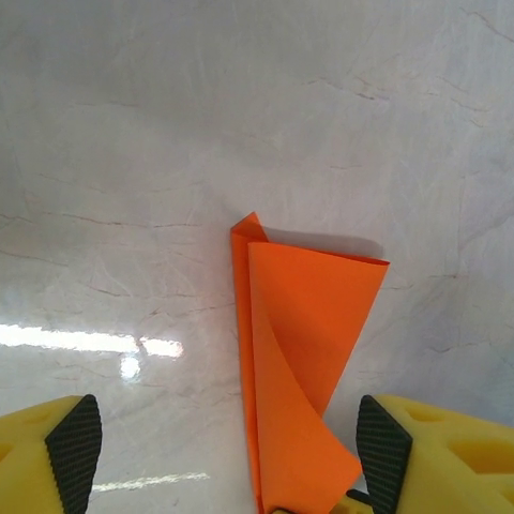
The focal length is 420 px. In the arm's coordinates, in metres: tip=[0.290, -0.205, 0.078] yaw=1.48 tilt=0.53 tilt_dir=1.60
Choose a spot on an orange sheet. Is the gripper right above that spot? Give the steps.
Orange sheet: at (305, 300)
Spot straight below the gripper: (134, 303)
Error right in the image ~ 0.072 m
Error up in the image ~ -0.017 m
Image right, in the arm's axes = (cos(yaw), sin(yaw)) = (cos(1.48), sin(1.48)) = (0.091, 0.996)
Image up, in the arm's axes = (-sin(yaw), cos(yaw)) = (-0.996, 0.091)
Move = error right * image right + error up * image up = 0.072 * (0.091, 0.996) + (-0.017) * (-0.996, 0.091) = (0.023, 0.070) m
Goal = tip + move = (0.290, -0.205) + (0.023, 0.070) = (0.313, -0.135) m
Length of the move = sqrt(0.023**2 + 0.070**2) = 0.074 m
Lined up (within 0.02 m)? 0.074 >= 0.02, so no
